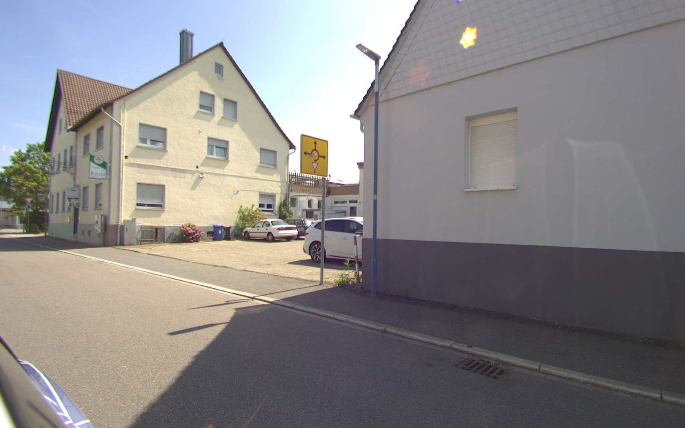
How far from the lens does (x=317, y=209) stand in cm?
3237

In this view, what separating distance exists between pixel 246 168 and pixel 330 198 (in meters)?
9.01

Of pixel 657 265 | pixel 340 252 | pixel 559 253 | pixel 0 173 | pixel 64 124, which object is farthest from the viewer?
pixel 0 173

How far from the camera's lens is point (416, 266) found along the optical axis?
6924 millimetres

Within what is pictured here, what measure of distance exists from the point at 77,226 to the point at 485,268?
29.9 meters

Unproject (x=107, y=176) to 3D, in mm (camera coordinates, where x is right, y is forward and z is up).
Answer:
(-13448, 20410, 2085)

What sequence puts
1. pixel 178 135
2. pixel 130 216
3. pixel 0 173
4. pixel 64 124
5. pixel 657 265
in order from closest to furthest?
pixel 657 265, pixel 130 216, pixel 178 135, pixel 64 124, pixel 0 173

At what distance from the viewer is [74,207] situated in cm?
2623

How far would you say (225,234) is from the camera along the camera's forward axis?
81.6 ft

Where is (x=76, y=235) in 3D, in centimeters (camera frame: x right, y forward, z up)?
(-1940, 2600, -152)

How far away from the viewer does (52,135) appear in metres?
33.0

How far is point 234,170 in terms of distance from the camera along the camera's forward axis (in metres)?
26.2

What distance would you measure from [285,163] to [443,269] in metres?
24.7

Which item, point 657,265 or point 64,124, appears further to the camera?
point 64,124

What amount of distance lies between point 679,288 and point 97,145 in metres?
27.5

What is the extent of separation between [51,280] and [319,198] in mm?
24504

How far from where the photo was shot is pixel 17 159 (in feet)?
136

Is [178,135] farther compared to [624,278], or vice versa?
[178,135]

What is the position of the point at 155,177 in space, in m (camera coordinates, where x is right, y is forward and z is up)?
(-11.61, 22.12, 2.21)

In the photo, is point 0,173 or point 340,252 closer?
point 340,252

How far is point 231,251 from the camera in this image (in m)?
17.7

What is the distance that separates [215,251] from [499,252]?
48.0 feet

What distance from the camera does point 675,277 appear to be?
4.47 meters
